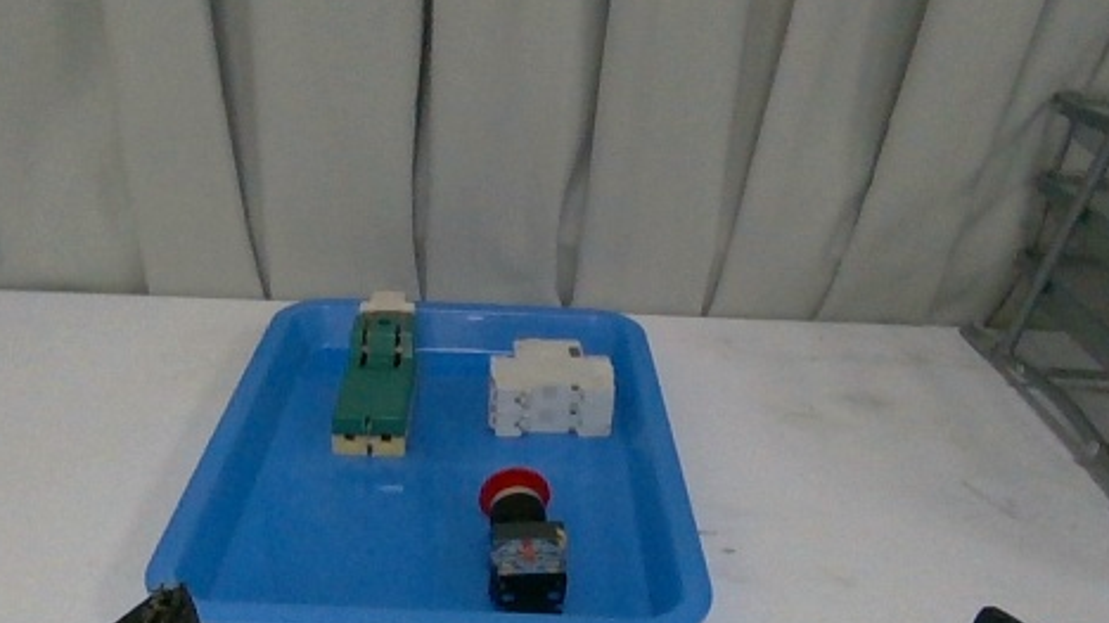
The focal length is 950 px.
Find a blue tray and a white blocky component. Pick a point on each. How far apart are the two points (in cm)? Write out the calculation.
Blue tray: at (295, 538), depth ≈ 50.9 cm
White blocky component: at (553, 387), depth ≈ 58.9 cm
Gap in the image plane ≈ 16.7 cm
Depth gap = 58.9 - 50.9 = 8.0 cm
Straight-line distance = √(gap in the image plane² + depth gap²) = √(16.7² + 8.0²) = 18.5 cm
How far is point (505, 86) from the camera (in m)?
0.63
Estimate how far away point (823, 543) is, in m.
0.52
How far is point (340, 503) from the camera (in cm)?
53.6
